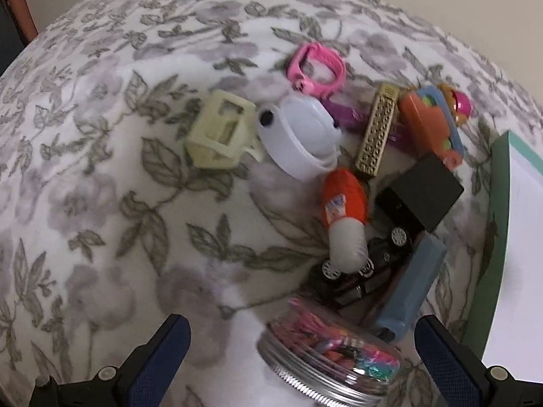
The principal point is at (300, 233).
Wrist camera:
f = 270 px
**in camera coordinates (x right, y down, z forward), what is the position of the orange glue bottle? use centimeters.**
(2.4, -2.4, 14.6)

